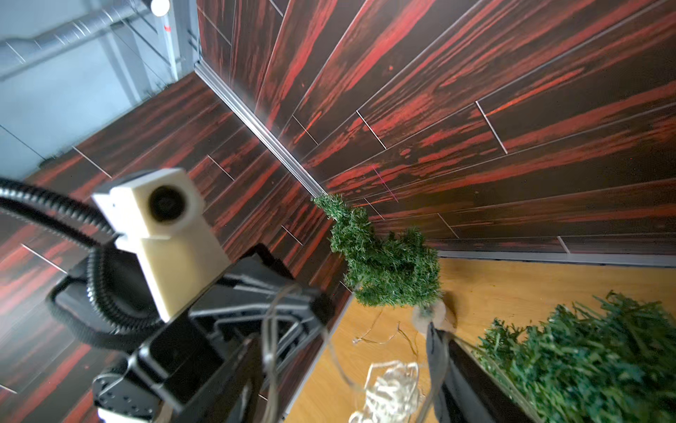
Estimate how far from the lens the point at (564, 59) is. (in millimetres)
300 millimetres.
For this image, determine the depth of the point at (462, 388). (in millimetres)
74 millimetres.
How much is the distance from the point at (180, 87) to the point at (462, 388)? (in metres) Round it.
1.05 metres.
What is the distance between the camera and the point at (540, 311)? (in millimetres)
468 millimetres.
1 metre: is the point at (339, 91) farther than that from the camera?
No.
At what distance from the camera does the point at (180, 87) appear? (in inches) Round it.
32 inches.
